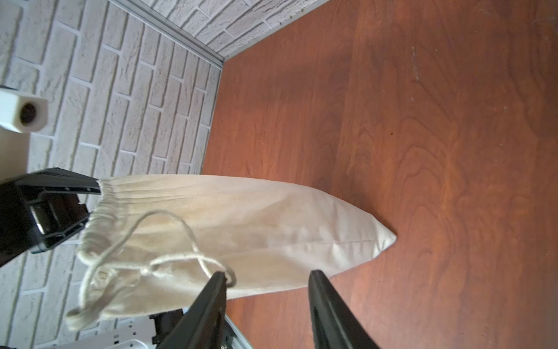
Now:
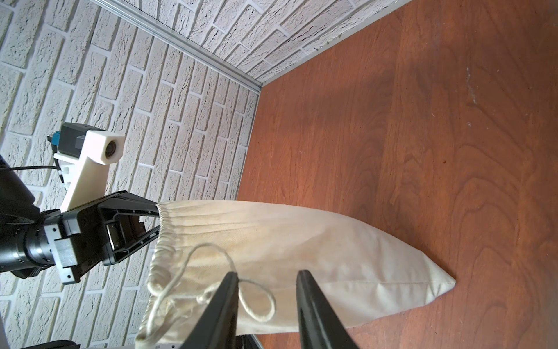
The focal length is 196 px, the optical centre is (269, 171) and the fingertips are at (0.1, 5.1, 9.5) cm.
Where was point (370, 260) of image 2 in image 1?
[327, 223]
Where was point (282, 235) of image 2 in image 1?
[243, 202]
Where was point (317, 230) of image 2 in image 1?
[278, 197]
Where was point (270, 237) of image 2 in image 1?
[230, 204]
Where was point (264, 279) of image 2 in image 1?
[223, 244]
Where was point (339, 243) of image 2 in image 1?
[299, 209]
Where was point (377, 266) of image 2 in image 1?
[333, 228]
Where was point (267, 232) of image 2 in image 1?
[227, 199]
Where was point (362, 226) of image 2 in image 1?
[321, 194]
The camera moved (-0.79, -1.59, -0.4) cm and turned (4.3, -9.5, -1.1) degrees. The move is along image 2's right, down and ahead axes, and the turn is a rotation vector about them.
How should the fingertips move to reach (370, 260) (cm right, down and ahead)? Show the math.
Same point in image 1: (327, 223)
Lens distortion: small, but non-square pixels can throw off triangulation
Estimated depth ≈ 19.6 cm
Right of the camera ≈ 10.2 cm
Down from the camera ≈ 8.4 cm
From the fingertips = (right, down, depth) - fingertips = (10.2, 8.4, 19.6) - (0.1, 5.1, 9.5) = (10.1, 3.3, 10.1) cm
Between the fingers? no
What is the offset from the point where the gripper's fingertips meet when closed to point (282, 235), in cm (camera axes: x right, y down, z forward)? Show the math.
Same point in image 1: (243, 202)
Lens distortion: small, but non-square pixels can throw off triangulation
Estimated depth ≈ 17.1 cm
Right of the camera ≈ 1.2 cm
Down from the camera ≈ 5.2 cm
From the fingertips = (right, down, depth) - fingertips = (1.2, 5.2, 17.1) - (0.1, 5.1, 9.5) = (1.1, 0.1, 7.6) cm
Between the fingers? no
